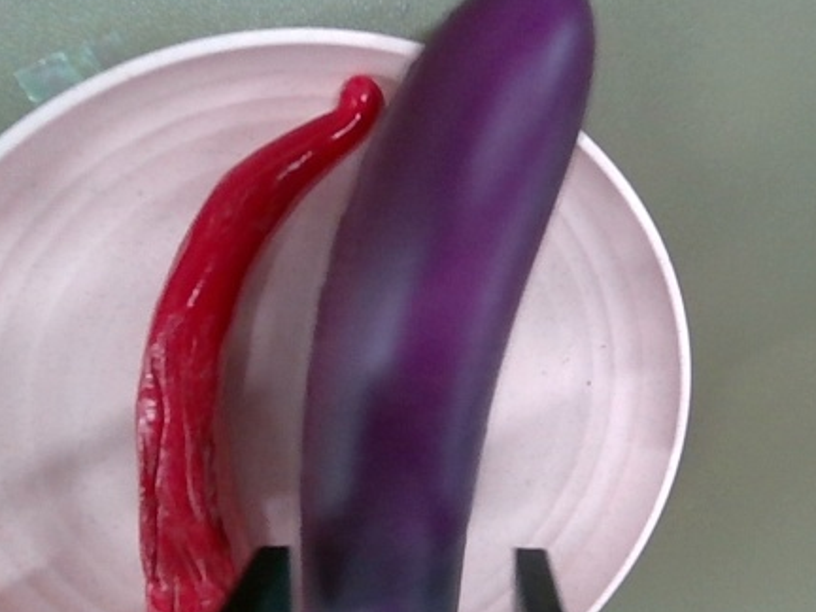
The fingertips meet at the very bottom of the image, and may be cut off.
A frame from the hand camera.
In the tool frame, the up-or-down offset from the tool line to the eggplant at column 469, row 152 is 97 mm up.
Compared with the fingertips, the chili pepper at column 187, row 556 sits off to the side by 51 mm left.
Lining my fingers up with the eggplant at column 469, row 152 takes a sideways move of 15 mm right.
